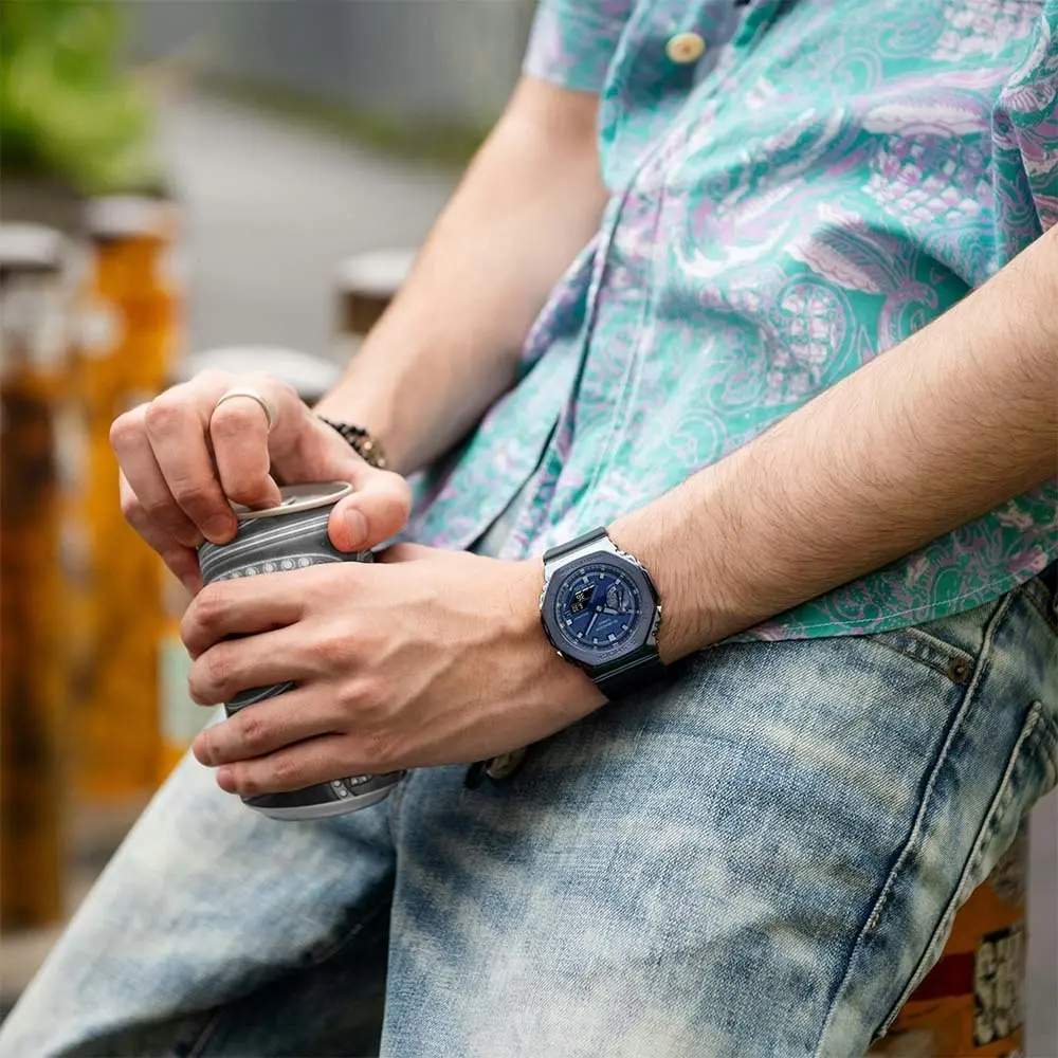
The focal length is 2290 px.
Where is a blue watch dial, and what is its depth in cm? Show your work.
Pixel: (597, 607)
Endpoints: (563, 639), (631, 577)
Size in the image = √((631 − 563)² + (639 − 577)²) = 92 px
True size ≈ 3.1 cm
Distance = focal length × true size / size in the image = 2290 × 3.1 / 92 = 77.2 cm
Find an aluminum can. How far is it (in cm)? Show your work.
Pixel: (281, 554)
Endpoints: (281, 488), (320, 818)
Size in the image = √((320 − 281)² + (818 − 488)²) = 332 px
True size ≈ 11.5 cm
Distance = focal length × true size / size in the image = 2290 × 11.5 / 332 = 79.3 cm
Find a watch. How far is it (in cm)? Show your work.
Pixel: (601, 613)
Endpoints: (569, 541), (637, 689)
Size in the image = √((637 − 569)² + (689 − 541)²) = 163 px
True size ≈ 5.5 cm
Distance = focal length × true size / size in the image = 2290 × 5.5 / 163 = 77.3 cm
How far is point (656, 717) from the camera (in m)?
0.783
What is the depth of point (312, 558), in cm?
78.9
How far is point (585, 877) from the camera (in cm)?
76.3
